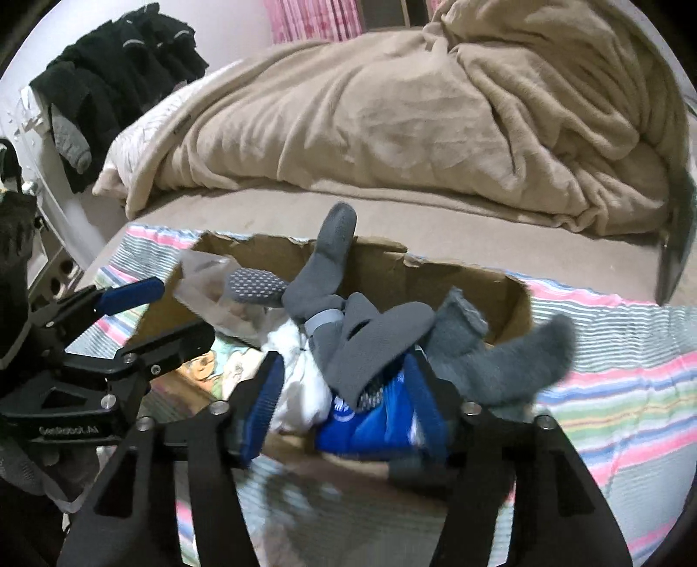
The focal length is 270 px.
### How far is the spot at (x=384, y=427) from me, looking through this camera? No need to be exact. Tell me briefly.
It's roughly 0.11 metres from the lens.

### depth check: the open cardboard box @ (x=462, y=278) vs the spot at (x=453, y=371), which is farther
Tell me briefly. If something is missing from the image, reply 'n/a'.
Farther: the open cardboard box @ (x=462, y=278)

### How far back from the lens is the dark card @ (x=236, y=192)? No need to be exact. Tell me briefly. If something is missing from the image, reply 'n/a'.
n/a

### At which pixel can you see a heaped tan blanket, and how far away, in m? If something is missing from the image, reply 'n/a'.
(x=436, y=110), 0.26 metres

